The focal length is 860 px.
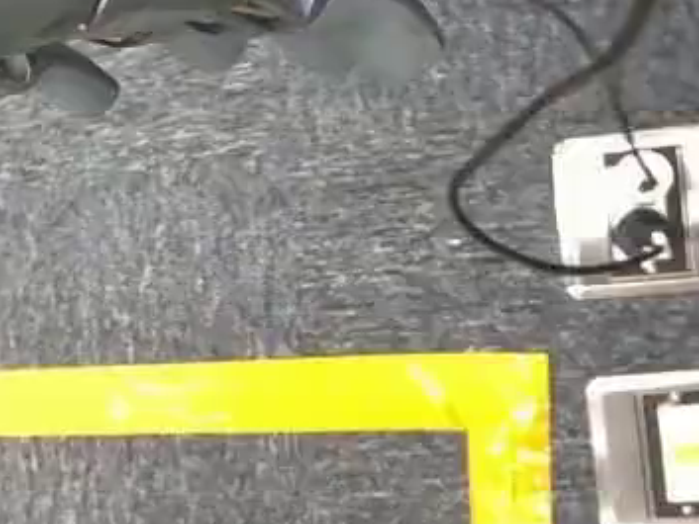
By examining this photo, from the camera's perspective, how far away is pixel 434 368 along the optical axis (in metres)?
0.54

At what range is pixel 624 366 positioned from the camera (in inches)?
20.63

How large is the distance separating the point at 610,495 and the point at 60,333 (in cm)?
36.6

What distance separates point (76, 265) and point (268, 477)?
194 mm

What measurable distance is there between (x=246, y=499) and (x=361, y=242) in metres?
0.19

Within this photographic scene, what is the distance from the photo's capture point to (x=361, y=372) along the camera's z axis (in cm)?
54.6

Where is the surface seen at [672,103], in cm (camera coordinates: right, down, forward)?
(17.6, -8.7, 51.5)

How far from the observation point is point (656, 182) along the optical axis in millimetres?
517

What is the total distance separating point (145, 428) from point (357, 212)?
0.668 ft

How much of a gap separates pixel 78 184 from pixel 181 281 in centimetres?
9.8

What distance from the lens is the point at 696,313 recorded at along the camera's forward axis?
0.52 m

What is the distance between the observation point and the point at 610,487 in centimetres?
52.8

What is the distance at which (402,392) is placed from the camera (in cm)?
54.3

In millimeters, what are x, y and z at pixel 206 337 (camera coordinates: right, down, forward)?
(-95, 50, 560)

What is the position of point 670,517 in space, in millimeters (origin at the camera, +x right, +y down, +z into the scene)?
(183, 149, 523)

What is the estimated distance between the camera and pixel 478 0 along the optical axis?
52.6 centimetres

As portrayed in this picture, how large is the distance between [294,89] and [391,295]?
0.14 meters

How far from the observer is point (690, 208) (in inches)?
20.30
